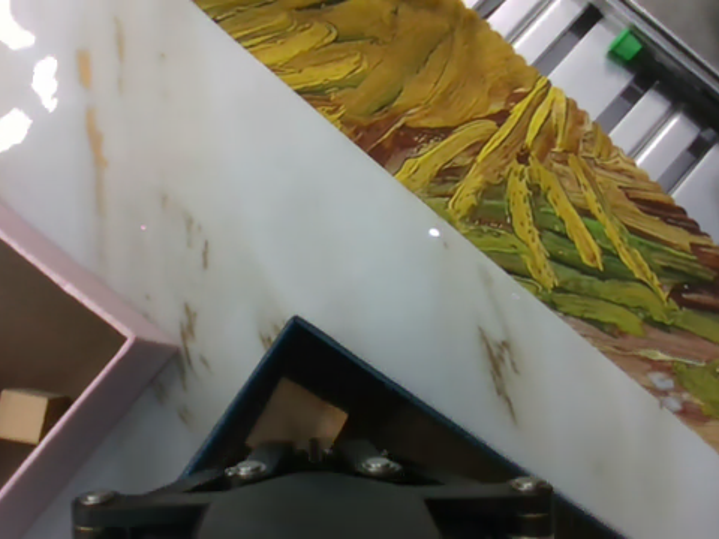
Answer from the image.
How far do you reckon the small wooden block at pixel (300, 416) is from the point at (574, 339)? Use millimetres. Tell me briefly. Straight-line distance, the small wooden block at pixel (300, 416) to the point at (574, 339): 127 mm.
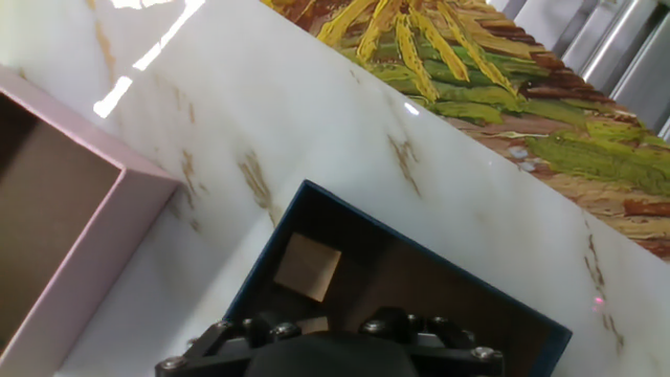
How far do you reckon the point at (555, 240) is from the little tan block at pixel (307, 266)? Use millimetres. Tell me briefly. Straight-line distance, the point at (555, 240) to the little tan block at pixel (307, 266): 156 mm.
